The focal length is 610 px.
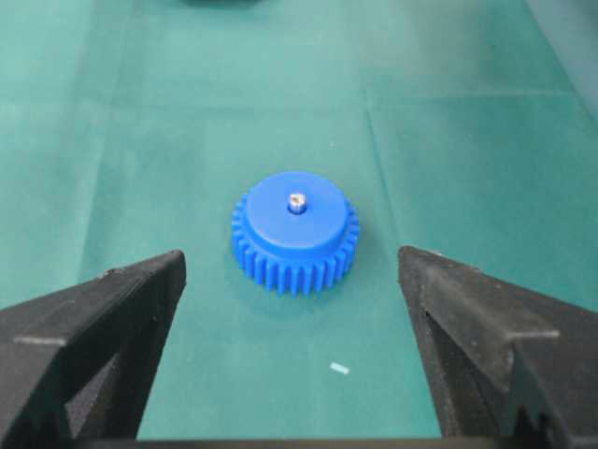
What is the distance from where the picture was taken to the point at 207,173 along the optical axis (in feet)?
1.634

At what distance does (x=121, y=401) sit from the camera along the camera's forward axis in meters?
0.124

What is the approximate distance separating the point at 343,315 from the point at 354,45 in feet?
1.102

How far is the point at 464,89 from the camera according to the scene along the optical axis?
0.597m

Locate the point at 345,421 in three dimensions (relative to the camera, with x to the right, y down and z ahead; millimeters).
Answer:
(30, 113, 367)

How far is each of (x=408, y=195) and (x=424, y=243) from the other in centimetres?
5.1

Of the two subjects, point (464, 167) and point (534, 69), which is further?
point (534, 69)

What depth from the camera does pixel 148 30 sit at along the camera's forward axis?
2.064 ft

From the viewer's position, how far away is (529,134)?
558mm

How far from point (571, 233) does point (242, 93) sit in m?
0.312

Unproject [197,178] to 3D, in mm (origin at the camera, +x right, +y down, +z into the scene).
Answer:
(-79, -45, 494)

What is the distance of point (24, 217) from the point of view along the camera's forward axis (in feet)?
1.492

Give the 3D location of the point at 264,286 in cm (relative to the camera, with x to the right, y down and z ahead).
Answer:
(-2.1, 3.7, 42.8)

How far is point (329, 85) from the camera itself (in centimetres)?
58.7

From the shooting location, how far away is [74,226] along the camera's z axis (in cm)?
45.2

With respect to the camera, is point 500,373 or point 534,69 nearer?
point 500,373

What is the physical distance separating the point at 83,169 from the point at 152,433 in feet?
0.769

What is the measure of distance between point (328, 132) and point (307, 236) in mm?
164

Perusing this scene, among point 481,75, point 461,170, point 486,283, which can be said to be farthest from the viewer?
point 481,75

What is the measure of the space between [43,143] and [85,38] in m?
0.159

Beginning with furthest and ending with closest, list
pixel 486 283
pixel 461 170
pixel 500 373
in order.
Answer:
pixel 461 170 > pixel 486 283 > pixel 500 373

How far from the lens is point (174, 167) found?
500mm

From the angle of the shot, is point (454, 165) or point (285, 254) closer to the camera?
point (285, 254)
